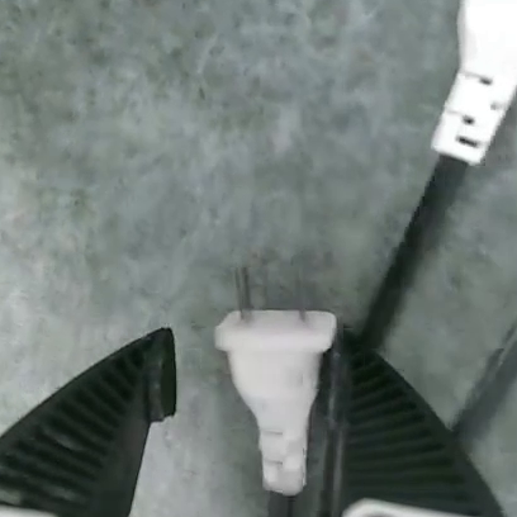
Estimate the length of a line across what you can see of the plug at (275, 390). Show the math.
True span ≈ 4.5 cm
Endpoints: (275, 311), (275, 492)
Span in pixels = 492 - 311 = 181 px
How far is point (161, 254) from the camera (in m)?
0.14
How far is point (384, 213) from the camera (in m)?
0.12
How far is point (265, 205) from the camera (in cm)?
13.0
